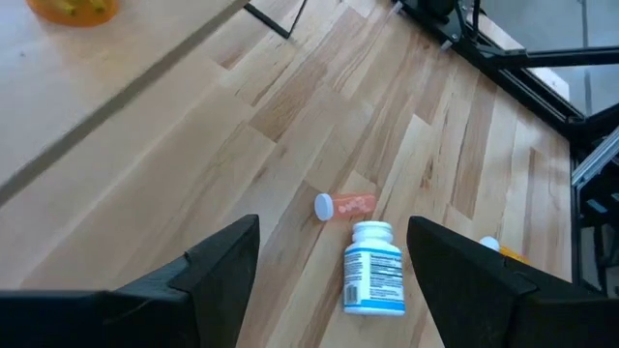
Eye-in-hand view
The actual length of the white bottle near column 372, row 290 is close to 0.083 m.
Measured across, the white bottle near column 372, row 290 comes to 0.053 m.
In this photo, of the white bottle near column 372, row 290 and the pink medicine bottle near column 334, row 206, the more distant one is the pink medicine bottle.
